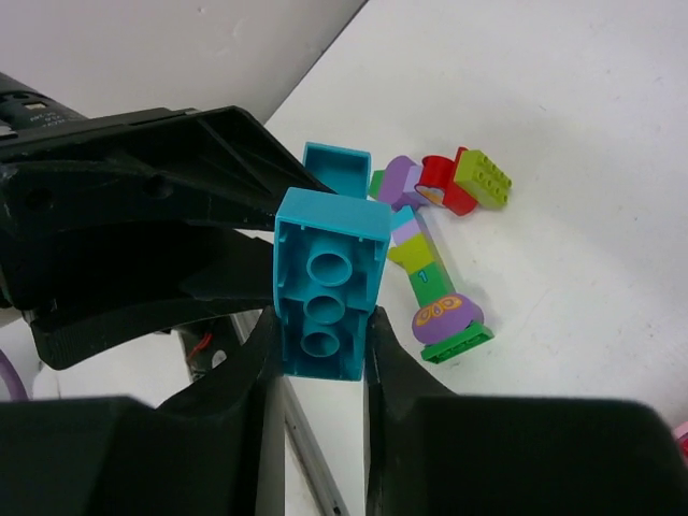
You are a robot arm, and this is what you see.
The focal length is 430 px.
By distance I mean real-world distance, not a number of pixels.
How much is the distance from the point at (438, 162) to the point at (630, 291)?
about 20.4 centimetres

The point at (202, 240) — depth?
about 20.4 centimetres

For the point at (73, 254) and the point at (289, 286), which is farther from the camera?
the point at (73, 254)

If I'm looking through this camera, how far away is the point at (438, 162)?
about 42.5 centimetres

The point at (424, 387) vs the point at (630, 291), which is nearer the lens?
the point at (424, 387)

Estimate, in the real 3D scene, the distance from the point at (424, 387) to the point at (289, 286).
about 6.1 centimetres

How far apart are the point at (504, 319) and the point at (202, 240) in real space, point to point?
about 29.8 centimetres

